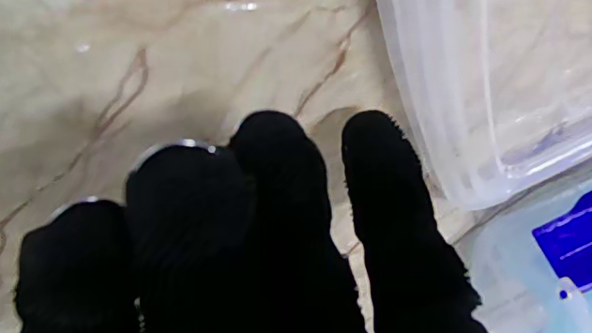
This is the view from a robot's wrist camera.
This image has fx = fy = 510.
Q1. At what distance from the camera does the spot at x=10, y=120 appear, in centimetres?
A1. approx. 11.5 cm

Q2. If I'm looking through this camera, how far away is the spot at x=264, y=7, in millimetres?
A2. approx. 113 mm

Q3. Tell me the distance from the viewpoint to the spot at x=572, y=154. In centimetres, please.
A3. approx. 19.0 cm

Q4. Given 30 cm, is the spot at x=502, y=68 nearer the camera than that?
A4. yes

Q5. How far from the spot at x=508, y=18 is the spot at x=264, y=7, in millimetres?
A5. approx. 68 mm

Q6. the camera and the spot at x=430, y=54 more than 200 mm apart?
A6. no

